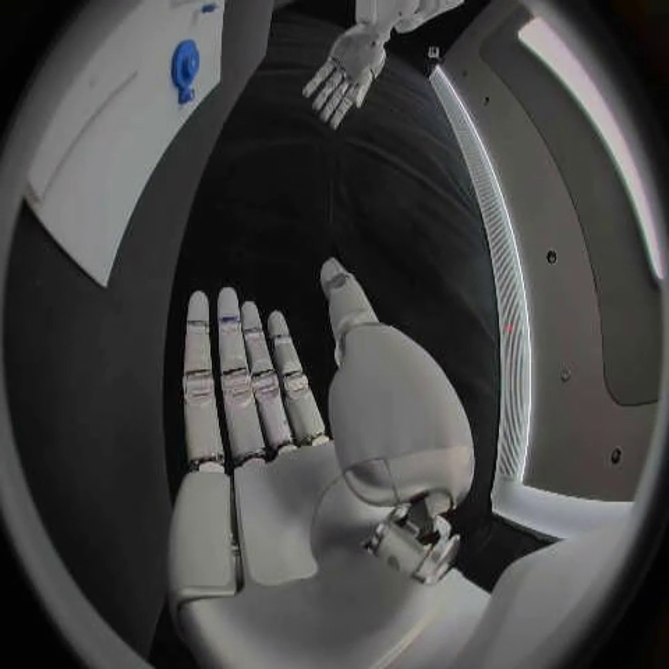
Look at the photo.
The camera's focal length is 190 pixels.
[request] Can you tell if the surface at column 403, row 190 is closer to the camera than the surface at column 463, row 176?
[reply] yes
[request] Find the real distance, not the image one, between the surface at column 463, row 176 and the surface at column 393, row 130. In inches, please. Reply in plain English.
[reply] The Euclidean distance from the surface at column 463, row 176 to the surface at column 393, row 130 measures 29.6 in.
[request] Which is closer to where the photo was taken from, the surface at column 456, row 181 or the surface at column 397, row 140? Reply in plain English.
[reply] Of the surface at column 456, row 181 and the surface at column 397, row 140, the camera is closer to the surface at column 397, row 140.
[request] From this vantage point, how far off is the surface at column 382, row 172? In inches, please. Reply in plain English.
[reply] The image puts the surface at column 382, row 172 at a depth of 32.7 in.
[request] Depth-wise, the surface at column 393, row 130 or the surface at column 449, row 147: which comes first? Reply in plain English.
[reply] Between the surface at column 393, row 130 and the surface at column 449, row 147, the one closer to the camera is the surface at column 393, row 130.
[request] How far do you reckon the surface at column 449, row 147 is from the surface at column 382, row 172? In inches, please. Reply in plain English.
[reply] Straight-line distance, the surface at column 449, row 147 to the surface at column 382, row 172: 44.0 in.
